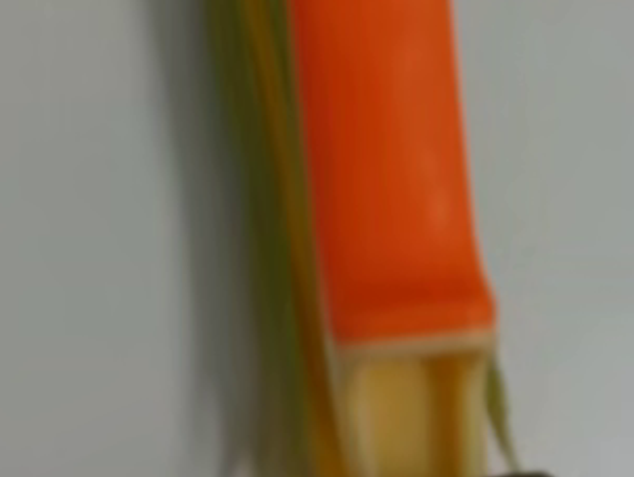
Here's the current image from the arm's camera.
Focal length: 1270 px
- How far away does the point at (227, 256) sit from the point where this was shot?
A: 37.1 cm
B: 53.2 cm
C: 25.9 cm
D: 18.1 cm
- C
- What's the z-distance of the point at (206, 3) from the camera?
A: 53.3 cm
B: 26.0 cm
- B
- From this vantage point, how far off is the point at (36, 450)?
A: 51.4 cm
B: 236.2 cm
C: 24.0 cm
D: 110.2 cm
- C
- For the log: distance between the point at (227, 256) and the point at (237, 471)?
A: 0.9 cm
B: 4.3 cm
C: 2.0 cm
D: 9.3 cm
- B
- Estimate how far from the lens the point at (237, 471) is.
A: 46.0 cm
B: 25.8 cm
C: 82.1 cm
- B
- How far is the point at (162, 203) from where the picture was taken?
A: 48.8 cm
B: 25.5 cm
- B
